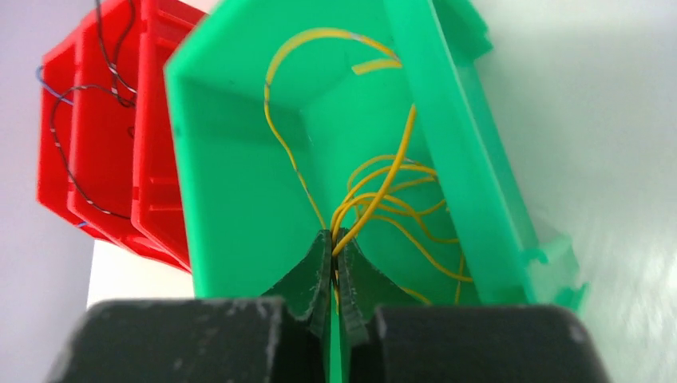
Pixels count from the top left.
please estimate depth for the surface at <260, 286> approx. 17 cm
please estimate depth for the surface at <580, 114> approx. 12 cm
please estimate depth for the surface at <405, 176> approx. 17 cm
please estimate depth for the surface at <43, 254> approx. 47 cm
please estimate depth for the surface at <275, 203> approx. 19 cm
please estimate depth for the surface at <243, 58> approx. 17 cm
